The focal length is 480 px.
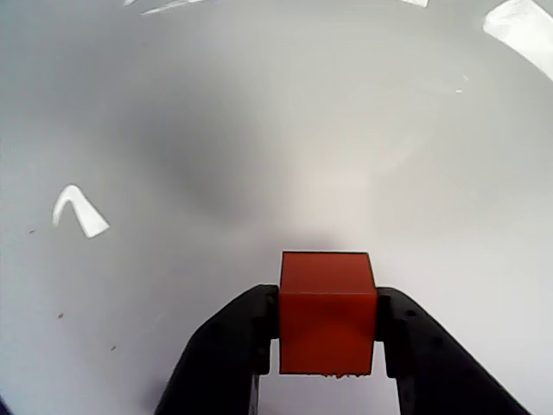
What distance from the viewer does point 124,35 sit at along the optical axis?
128mm

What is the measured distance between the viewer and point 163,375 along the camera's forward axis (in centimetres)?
17.3

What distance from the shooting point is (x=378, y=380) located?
164mm

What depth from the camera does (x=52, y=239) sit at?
156 mm

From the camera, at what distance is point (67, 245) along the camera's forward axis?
0.510 ft

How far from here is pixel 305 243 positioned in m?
0.145

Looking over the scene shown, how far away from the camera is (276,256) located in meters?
0.148

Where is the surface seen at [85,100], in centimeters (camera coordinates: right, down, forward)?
(-7.5, -3.4, 13.7)

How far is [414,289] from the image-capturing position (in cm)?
14.6

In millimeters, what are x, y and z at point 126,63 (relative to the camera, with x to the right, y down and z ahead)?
(-57, -44, 131)

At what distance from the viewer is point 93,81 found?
0.442 ft
